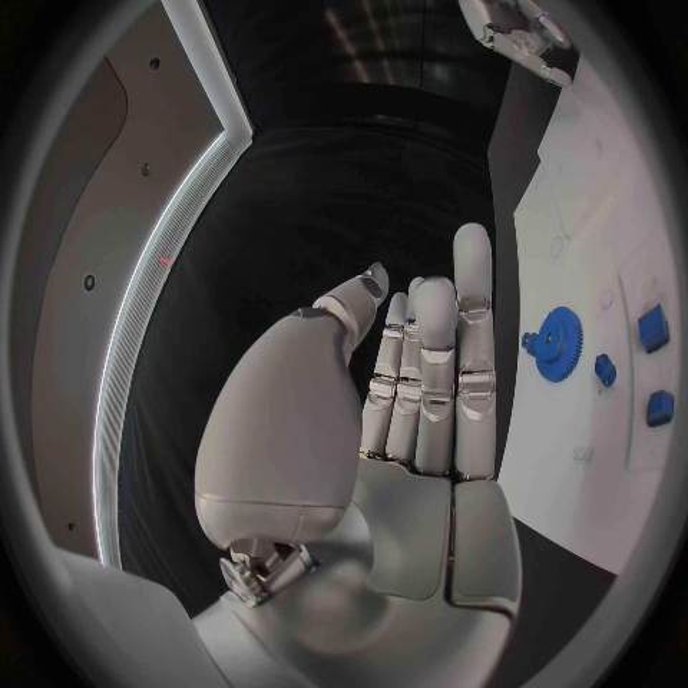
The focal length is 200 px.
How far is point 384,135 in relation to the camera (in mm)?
681

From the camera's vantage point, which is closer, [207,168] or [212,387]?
[212,387]

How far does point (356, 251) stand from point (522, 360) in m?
0.48

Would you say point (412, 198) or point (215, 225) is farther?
point (215, 225)

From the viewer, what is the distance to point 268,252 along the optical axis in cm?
63.4

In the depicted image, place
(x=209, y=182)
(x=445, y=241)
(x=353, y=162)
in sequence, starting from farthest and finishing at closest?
1. (x=209, y=182)
2. (x=353, y=162)
3. (x=445, y=241)

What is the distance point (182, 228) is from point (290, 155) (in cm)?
69.5

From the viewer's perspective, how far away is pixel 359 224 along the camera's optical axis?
1.911ft

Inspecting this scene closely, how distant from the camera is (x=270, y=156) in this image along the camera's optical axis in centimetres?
82.8

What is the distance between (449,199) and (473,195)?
116 millimetres

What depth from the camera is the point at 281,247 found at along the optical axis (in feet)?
2.06

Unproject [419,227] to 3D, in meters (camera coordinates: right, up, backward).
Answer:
(0.223, 0.293, -0.538)

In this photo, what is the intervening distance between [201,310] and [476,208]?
1079 millimetres

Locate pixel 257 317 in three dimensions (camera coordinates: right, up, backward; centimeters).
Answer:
(-28.4, 7.2, -58.1)

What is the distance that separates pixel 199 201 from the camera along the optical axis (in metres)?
0.84

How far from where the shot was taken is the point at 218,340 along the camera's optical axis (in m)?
0.60

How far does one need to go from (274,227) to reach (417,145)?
0.66 meters

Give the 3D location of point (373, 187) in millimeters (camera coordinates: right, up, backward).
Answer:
(95, 456, -611)

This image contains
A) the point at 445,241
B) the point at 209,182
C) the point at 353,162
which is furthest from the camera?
the point at 209,182

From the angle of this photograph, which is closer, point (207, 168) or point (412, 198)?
point (412, 198)

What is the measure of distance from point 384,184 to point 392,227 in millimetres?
178

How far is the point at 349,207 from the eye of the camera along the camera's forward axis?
1.996 ft

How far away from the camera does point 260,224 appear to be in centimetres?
68.7
